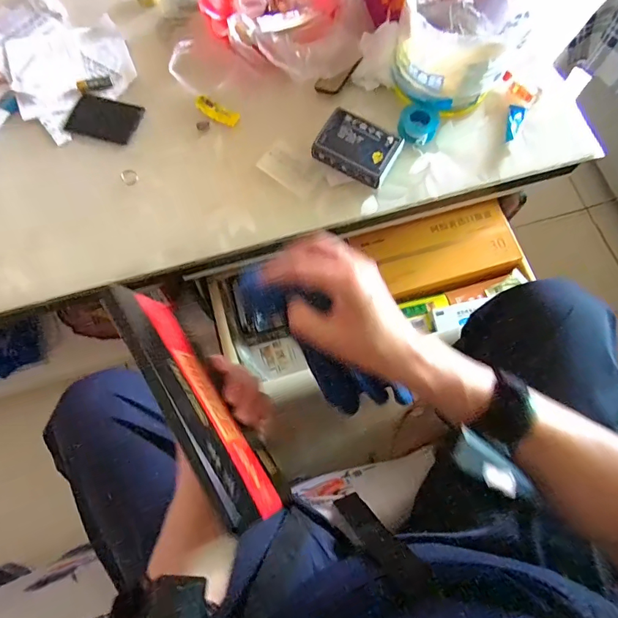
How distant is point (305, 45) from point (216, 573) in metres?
0.621

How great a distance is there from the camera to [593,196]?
106.6 centimetres

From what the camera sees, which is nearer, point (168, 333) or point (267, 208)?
point (168, 333)

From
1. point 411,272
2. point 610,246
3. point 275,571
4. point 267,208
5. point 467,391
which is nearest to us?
point 467,391

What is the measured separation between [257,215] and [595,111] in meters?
0.910

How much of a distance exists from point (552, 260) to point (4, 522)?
1.563m

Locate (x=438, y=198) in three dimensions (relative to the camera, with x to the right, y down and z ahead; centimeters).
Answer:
(17.0, -14.6, 55.3)

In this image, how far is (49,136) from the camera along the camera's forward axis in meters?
0.585

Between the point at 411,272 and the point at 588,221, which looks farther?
the point at 588,221

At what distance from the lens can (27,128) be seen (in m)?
0.589

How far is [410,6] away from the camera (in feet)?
1.639

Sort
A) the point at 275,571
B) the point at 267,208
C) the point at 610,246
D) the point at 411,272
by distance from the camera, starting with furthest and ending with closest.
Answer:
the point at 610,246 → the point at 411,272 → the point at 267,208 → the point at 275,571

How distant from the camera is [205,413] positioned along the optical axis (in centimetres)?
30.1

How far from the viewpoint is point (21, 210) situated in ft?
1.799

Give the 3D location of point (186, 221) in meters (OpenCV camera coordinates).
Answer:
(-0.161, -0.115, 0.552)

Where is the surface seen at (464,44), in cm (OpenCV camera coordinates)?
(18.3, -30.9, 49.2)

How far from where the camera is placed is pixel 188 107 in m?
0.593

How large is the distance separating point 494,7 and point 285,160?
337 millimetres

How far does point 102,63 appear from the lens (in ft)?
2.035

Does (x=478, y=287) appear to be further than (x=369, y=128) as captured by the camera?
Yes

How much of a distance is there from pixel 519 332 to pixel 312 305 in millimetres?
313

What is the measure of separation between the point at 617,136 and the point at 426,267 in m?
0.629

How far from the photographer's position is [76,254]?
53.0 centimetres
